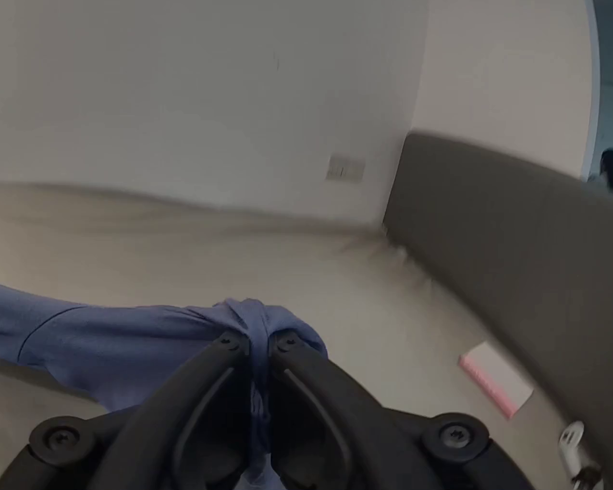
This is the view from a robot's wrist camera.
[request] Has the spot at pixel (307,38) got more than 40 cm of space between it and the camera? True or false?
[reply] True.
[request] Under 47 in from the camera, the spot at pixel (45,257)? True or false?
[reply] True.
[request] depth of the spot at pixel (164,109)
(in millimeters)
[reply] The camera is separated from the spot at pixel (164,109) by 858 mm.
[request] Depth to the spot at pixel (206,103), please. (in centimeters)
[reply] The spot at pixel (206,103) appears at a camera distance of 90.1 cm.
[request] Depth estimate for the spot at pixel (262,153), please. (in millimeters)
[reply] The spot at pixel (262,153) appears at a camera distance of 1060 mm.
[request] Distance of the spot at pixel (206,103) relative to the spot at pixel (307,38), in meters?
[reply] Straight-line distance, the spot at pixel (307,38) to the spot at pixel (206,103): 0.492 m.
